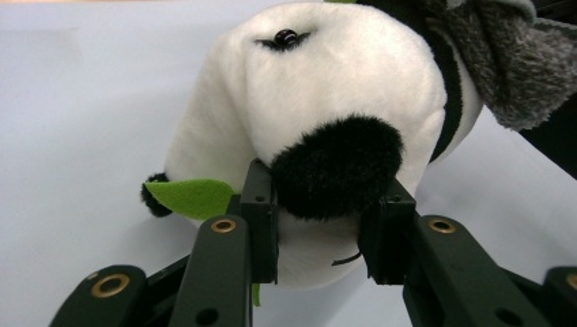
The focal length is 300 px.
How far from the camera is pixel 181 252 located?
169mm

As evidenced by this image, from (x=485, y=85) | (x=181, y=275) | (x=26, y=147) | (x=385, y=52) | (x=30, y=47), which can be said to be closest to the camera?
(x=181, y=275)

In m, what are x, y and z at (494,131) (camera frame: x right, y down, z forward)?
(0.288, -0.045, 0.409)

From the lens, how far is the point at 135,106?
8.44 inches

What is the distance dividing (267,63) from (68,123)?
0.515ft

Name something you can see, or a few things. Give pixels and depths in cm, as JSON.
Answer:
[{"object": "green felt leaf", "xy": [189, 196], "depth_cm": 11.2}, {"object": "plush panda", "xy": [327, 87], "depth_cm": 9.9}]

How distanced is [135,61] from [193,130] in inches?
6.49

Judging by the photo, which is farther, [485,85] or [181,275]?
[485,85]

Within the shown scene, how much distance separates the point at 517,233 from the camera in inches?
11.62

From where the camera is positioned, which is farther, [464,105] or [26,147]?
[26,147]

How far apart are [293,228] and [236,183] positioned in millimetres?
32

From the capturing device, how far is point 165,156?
20.0 centimetres

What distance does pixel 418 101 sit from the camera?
3.40 inches

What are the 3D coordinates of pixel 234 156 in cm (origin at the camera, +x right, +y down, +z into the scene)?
(-2.0, -0.3, 10.9)

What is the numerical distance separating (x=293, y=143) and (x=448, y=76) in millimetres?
96

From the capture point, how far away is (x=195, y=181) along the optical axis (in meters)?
0.106

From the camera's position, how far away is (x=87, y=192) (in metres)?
0.169

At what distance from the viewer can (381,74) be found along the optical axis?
10.0 cm
